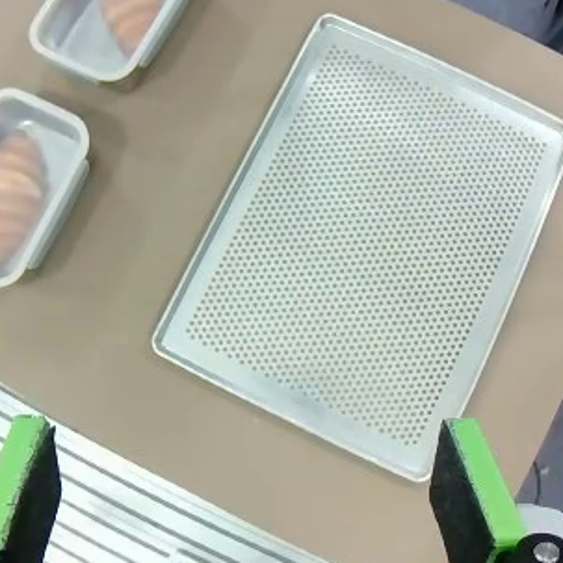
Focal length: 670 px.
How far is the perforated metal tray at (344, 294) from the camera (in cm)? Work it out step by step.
True size ≈ 30.8 cm
Edges: (236, 176), (506, 311)
Size in the image = √((506 - 236)² + (311 - 176)²) = 302 px
Distance from the camera = focal length · true size / size in the image = 670 · 30.8 / 302 = 68.3 cm
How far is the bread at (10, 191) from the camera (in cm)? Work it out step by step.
True size ≈ 13.3 cm
Edges: (10, 136), (10, 259)
Size in the image = 259 - 136 = 123 px
Distance from the camera = focal length · true size / size in the image = 670 · 13.3 / 123 = 72.4 cm
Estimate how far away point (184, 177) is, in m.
0.70
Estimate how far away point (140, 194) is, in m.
0.70
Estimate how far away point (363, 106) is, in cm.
69.7
